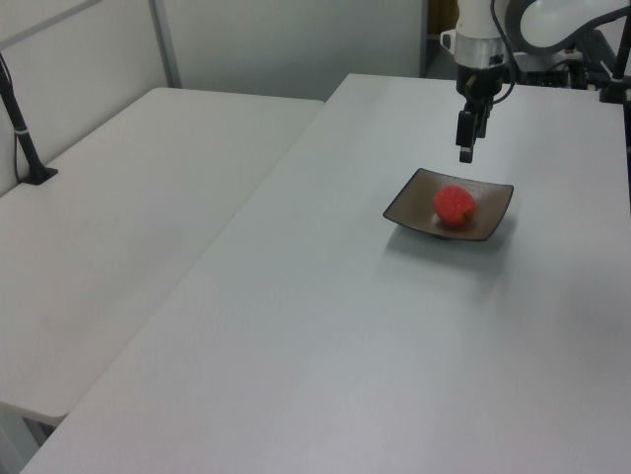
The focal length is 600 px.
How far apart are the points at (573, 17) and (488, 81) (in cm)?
19.4
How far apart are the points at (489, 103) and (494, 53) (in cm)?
11.3
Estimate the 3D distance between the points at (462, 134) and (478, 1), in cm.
22.1
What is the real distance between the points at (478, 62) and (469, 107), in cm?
8.2
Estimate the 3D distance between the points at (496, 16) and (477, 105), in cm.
14.8
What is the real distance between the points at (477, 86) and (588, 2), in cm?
22.5
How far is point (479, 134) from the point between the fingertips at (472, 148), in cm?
4.4
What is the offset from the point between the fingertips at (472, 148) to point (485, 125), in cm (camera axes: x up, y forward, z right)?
4.3, 1.0, 2.6
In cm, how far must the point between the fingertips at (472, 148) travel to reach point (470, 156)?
5.2
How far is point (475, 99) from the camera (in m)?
0.991
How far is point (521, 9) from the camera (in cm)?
80.8
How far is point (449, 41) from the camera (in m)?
1.002
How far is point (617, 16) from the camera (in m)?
0.787
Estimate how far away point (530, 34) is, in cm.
81.2
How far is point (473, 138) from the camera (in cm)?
101.9
